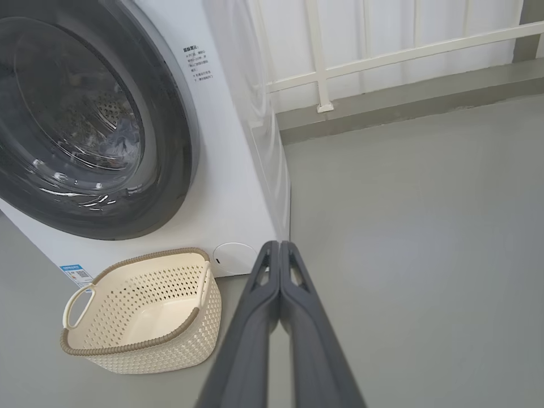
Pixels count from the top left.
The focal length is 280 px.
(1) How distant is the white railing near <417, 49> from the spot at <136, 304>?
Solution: ~53.4 inches.
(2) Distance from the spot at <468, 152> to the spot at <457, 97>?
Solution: ~15.9 inches.
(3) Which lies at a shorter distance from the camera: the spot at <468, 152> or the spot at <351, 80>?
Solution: The spot at <468, 152>.
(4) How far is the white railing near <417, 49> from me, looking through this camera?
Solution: ~44.5 inches.
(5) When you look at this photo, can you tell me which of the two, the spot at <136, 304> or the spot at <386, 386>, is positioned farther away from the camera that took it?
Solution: The spot at <136, 304>.
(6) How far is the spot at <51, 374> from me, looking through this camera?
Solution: ~23.4 inches.
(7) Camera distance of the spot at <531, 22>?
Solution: ~39.8 inches.
